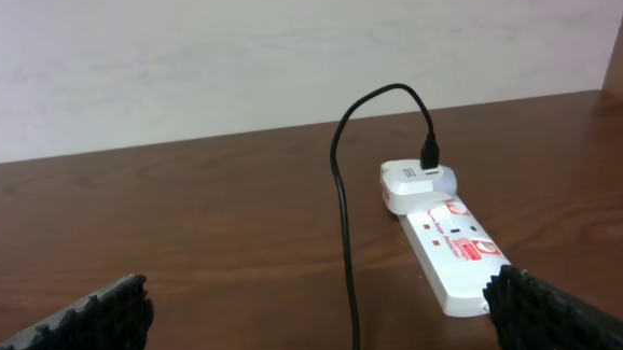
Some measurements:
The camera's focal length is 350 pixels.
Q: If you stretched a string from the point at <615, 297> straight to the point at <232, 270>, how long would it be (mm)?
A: 313
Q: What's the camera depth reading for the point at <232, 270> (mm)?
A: 333
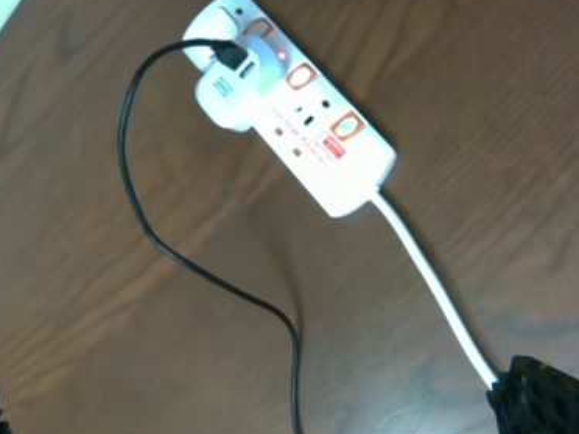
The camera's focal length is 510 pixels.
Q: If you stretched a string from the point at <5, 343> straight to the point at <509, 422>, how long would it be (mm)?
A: 578
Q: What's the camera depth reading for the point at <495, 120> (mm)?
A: 365
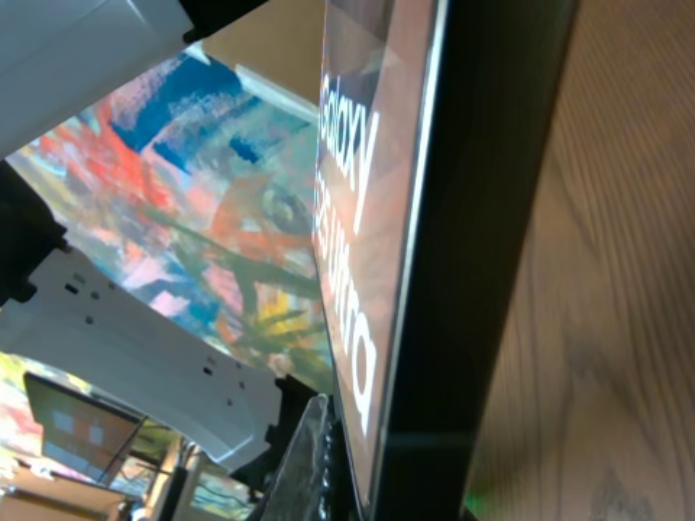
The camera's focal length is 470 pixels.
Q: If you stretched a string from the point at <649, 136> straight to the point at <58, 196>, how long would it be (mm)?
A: 1140
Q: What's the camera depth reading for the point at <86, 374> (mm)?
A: 289
